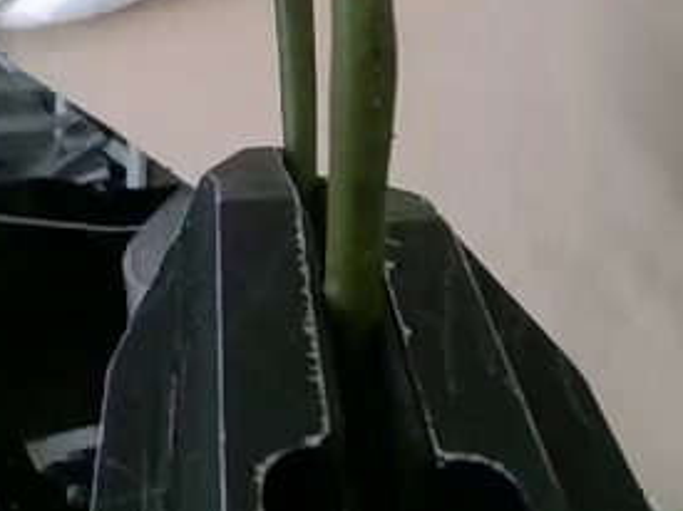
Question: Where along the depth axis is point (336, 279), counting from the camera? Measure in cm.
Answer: 6.9 centimeters or so.

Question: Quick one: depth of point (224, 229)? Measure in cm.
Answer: Somewhere near 7.2 centimeters.

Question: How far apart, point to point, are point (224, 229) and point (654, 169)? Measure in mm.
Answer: approx 80 millimeters

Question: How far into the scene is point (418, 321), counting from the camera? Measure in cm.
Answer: It's roughly 6.8 centimeters from the lens.

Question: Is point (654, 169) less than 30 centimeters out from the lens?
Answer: yes

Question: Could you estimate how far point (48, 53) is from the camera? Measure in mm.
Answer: 281 millimeters, roughly.

